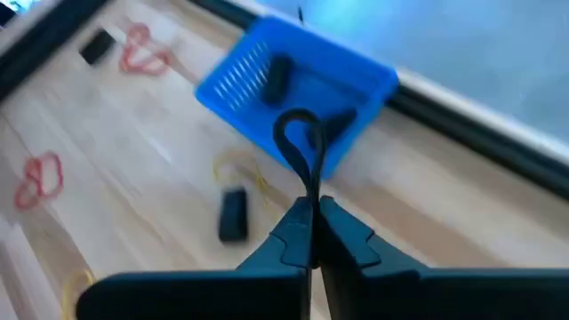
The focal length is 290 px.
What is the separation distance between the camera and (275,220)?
268 millimetres

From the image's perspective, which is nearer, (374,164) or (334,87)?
(374,164)

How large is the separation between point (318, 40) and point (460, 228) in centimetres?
19.9

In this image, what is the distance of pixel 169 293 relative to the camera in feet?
0.111

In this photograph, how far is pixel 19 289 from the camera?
31.3 centimetres

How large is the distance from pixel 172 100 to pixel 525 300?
381mm

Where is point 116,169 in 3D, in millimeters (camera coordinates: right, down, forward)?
(-207, 10, 341)

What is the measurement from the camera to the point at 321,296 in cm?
23.4

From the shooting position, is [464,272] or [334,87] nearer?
[464,272]

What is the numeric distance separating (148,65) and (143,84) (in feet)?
0.106

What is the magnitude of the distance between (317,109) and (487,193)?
6.51 inches

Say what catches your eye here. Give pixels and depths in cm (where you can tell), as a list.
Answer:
- black rubber band [301,141]
- blue basket [292,89]: 31.2 cm

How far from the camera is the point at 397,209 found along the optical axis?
0.244m

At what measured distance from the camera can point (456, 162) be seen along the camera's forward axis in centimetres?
24.5

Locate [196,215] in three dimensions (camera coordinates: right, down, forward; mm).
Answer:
(-95, 56, 291)

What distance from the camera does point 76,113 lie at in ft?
1.305

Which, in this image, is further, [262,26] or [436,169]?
[262,26]

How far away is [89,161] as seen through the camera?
358mm
